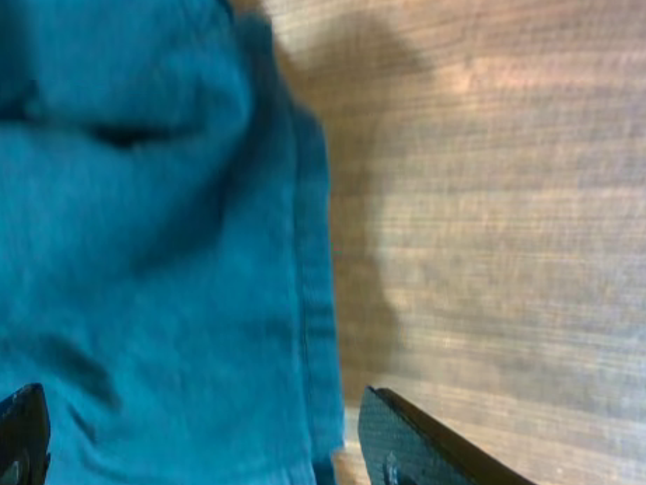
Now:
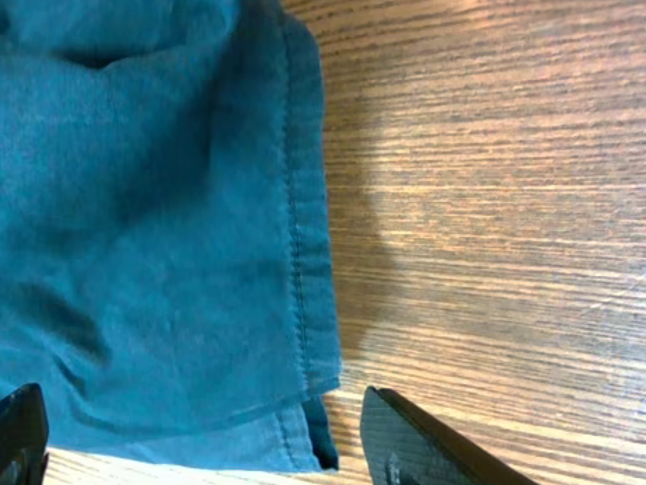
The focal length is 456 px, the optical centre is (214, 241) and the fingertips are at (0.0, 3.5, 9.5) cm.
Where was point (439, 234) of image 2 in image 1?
[439, 294]
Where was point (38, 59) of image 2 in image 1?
[70, 135]
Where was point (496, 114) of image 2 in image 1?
[489, 187]
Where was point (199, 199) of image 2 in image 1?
[212, 262]
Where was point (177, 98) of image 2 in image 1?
[195, 178]
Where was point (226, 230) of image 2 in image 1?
[236, 291]
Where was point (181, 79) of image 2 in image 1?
[200, 161]
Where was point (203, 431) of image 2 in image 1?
[211, 484]
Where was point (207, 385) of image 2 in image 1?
[214, 438]
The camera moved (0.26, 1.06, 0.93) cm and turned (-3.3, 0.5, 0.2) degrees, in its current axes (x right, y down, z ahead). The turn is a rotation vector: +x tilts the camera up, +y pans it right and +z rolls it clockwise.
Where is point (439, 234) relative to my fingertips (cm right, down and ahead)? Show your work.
Same point in image 1: (439, 294)
Lens distortion: small
Corrected for the turn = (439, 294) rotated by (3.3, -0.5, -0.2) degrees = (433, 267)
Disparity in y = 267 - 234 = 33 px
Pixels from centre = 267 - 241 = 26 px
Depth = (focal length * move down - pixels from centre * move ahead) / disparity = (456 * 1.06 - 26 * 0.93) / 33 = (483.36 - 24.18) / 33 = 459.18 / 33 = 13.9 cm
Right of the camera = (x - centre x) * depth / focal length = (439 - 214) * 13.9 / 456 = 6.9 cm
Down from the camera = (y - centre y) * depth / focal length = (234 - 241) * 13.9 / 456 = -0.2 cm
Offset = (right, down, depth) - fingertips = (6.9, -0.2, 13.9) - (0.0, 3.5, 9.5) = (6.9, -3.7, 4.4) cm
Between the fingers? no
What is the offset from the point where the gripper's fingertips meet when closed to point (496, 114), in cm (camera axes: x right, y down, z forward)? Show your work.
Same point in image 1: (489, 187)
Lens distortion: small
Corrected for the turn = (489, 187) rotated by (3.3, -0.5, -0.2) degrees = (486, 160)
Disparity in y = 160 - 114 = 46 px
Pixels from centre = 160 - 241 = -81 px
Depth = (focal length * move down - pixels from centre * move ahead) / disparity = (456 * 1.06 - (-81) * 0.93) / 46 = (483.36 - (-75.33)) / 46 = 558.69 / 46 = 12.1 cm
Right of the camera = (x - centre x) * depth / focal length = (496 - 214) * 12.1 / 456 = 7.5 cm
Down from the camera = (y - centre y) * depth / focal length = (114 - 241) * 12.1 / 456 = -3.4 cm
Offset = (right, down, depth) - fingertips = (7.5, -3.4, 12.1) - (0.0, 3.5, 9.5) = (7.5, -6.9, 2.6) cm
Between the fingers? no
